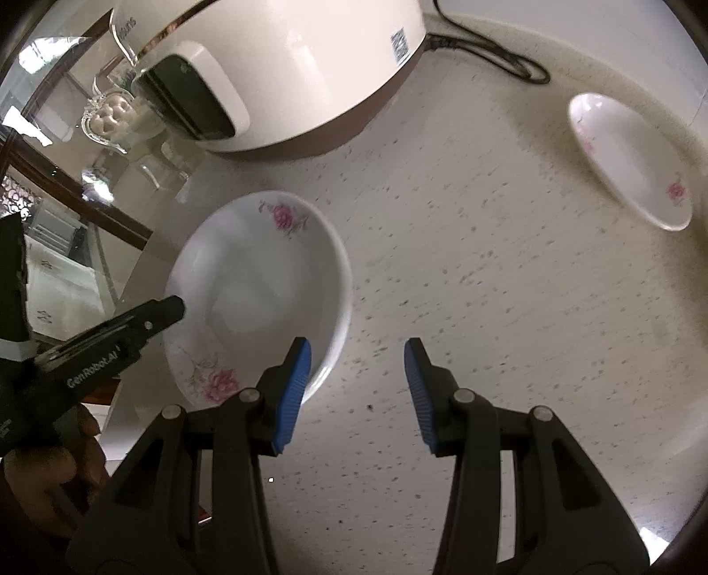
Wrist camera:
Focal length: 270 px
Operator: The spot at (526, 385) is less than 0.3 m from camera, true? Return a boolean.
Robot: true
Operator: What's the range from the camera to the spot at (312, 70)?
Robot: 0.137 m
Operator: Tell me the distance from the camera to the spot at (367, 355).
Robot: 0.155 m
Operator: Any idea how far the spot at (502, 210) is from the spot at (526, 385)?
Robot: 0.110 m
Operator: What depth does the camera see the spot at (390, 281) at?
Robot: 0.162 m
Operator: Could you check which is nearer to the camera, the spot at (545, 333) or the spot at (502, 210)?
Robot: the spot at (545, 333)
